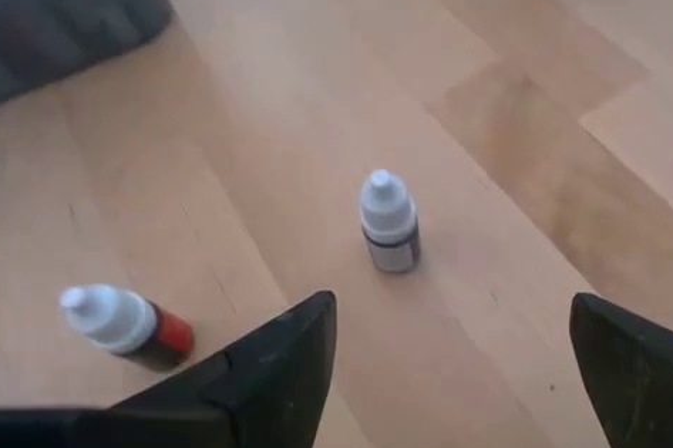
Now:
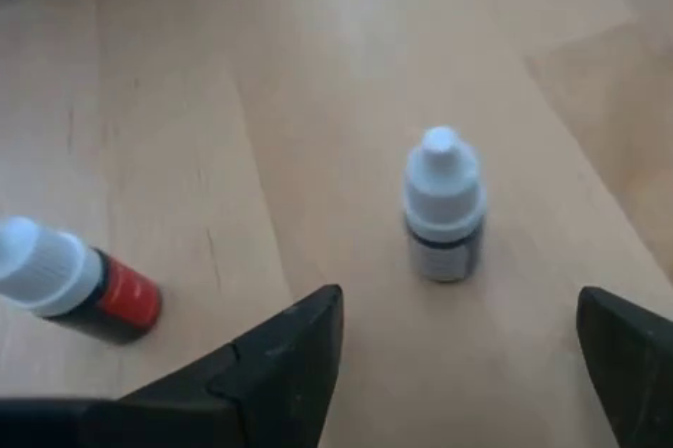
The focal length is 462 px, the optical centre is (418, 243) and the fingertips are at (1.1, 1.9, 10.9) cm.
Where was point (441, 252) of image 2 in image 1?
[392, 250]
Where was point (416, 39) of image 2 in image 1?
[336, 95]
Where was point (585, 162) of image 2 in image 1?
[480, 170]
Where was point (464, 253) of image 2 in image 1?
[409, 248]
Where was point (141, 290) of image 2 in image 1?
[179, 327]
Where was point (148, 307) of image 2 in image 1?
[186, 339]
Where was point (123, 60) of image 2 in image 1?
[101, 155]
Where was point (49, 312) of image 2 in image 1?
[123, 350]
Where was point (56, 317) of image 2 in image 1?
[129, 354]
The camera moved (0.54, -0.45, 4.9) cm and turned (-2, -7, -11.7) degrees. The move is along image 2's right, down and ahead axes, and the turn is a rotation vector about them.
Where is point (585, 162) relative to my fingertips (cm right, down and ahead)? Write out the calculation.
Match in image 1: (480, 170)
Lens distortion: small
With the camera's turn undone = (480, 170) rotated by (2, 7, 11.7) degrees = (555, 172)
Parallax in x = 555 - 585 = -30 px
Pixels from centre = 555 - 418 = 137 px
Depth = (focal length * move right - pixels from centre * move ahead) / parallax = (462 * 0.54 - 137 * 4.9) / (-30) = (249.48 - 671.3) / (-30) = -421.82 / (-30) = 14.1 cm
Right of the camera = (x - centre x) * depth / focal length = (585 - 418) * 14.1 / 462 = 5.1 cm
Down from the camera = (y - centre y) * depth / focal length = (162 - 243) * 14.1 / 462 = -2.5 cm
From the fingertips = (right, down, depth) - fingertips = (5.1, -2.5, 14.1) - (1.1, 1.9, 10.9) = (4.0, -4.4, 3.2) cm
Between the fingers? no
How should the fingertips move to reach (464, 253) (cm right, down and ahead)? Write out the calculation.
Match in image 1: (409, 248)
Lens distortion: small
With the camera's turn undone = (409, 248) rotated by (2, 7, 11.7) degrees = (466, 236)
Parallax in y = 236 - 253 = -17 px
Pixels from centre = 236 - 243 = -7 px
Depth = (focal length * move down - pixels from centre * move ahead) / parallax = (462 * (-0.45) - (-7) * 4.9) / (-17) = (-207.9 - (-34.3)) / (-17) = -173.6 / (-17) = 10.2 cm
Right of the camera = (x - centre x) * depth / focal length = (464 - 418) * 10.2 / 462 = 1.0 cm
Down from the camera = (y - centre y) * depth / focal length = (253 - 243) * 10.2 / 462 = 0.2 cm
From the fingertips = (right, down, depth) - fingertips = (1.0, 0.2, 10.2) - (1.1, 1.9, 10.9) = (-0.1, -1.7, -0.7) cm
Between the fingers? maybe
